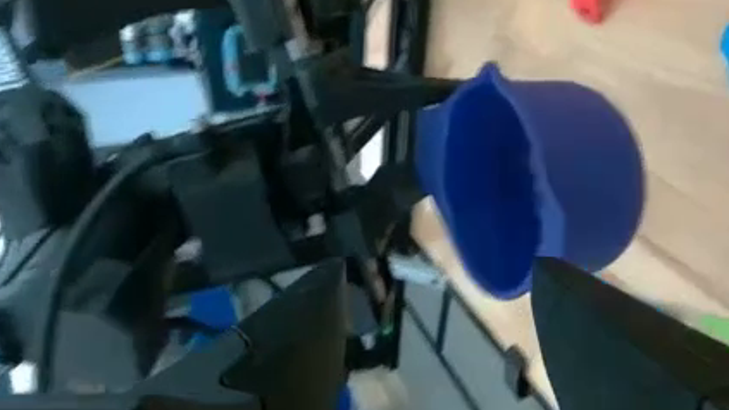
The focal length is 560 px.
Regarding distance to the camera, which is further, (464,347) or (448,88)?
(464,347)

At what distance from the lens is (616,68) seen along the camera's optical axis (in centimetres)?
40.2

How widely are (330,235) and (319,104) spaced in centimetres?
6.5

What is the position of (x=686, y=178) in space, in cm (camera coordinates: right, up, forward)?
(21.6, 1.8, 36.4)

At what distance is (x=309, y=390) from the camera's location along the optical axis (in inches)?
3.01

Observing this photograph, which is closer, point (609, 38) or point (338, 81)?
point (338, 81)

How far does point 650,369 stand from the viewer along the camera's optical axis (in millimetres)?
65

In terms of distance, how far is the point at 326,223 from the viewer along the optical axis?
0.273 metres

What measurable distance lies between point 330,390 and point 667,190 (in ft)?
1.199

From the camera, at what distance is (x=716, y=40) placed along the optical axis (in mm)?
327

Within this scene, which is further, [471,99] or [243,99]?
[243,99]

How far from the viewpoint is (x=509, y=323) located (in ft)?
1.993

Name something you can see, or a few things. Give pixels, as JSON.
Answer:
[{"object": "raised dark blue cup", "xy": [536, 198]}]

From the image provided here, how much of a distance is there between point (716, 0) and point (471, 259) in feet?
0.818

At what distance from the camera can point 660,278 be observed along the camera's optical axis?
400mm

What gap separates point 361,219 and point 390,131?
1.676 ft

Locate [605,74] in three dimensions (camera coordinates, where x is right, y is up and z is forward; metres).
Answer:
(0.184, 0.099, 0.414)

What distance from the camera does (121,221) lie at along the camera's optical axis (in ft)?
0.844
